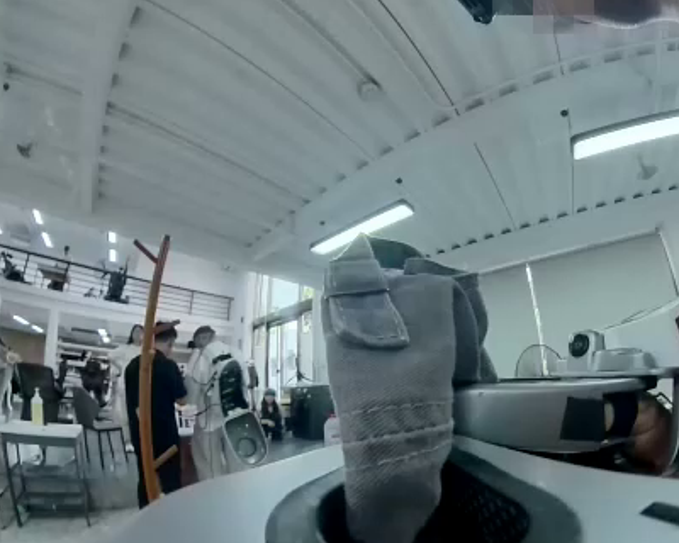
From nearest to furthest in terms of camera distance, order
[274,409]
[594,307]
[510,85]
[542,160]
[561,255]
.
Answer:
[510,85], [542,160], [594,307], [561,255], [274,409]

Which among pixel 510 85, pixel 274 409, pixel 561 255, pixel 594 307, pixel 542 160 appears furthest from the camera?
pixel 274 409

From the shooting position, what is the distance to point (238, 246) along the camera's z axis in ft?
11.440

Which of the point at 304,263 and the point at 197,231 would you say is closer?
the point at 197,231

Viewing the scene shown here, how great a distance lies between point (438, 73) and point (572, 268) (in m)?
2.940

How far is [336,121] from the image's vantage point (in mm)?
1782

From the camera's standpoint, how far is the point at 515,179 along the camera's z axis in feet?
6.693

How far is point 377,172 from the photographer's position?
2123 millimetres

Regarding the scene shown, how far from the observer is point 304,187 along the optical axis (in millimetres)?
2487

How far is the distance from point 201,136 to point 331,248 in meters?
1.581

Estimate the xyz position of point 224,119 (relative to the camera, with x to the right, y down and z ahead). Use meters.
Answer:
(-0.867, -1.097, 1.778)

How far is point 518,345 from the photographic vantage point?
270.9 centimetres

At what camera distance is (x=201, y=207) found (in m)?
2.755

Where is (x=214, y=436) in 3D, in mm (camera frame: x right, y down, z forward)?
(-1003, 1184, 1689)

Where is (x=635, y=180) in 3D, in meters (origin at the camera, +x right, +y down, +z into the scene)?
(3.011, -1.152, 1.539)

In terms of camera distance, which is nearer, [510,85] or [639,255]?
[510,85]

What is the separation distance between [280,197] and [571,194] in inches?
122.01

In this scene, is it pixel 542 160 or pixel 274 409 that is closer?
pixel 542 160

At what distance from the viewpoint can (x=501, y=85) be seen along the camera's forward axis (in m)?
1.282

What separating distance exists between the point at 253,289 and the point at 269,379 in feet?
7.103

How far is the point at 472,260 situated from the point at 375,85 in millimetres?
2682

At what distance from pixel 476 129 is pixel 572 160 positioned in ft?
3.459

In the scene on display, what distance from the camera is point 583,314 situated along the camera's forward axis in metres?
2.251
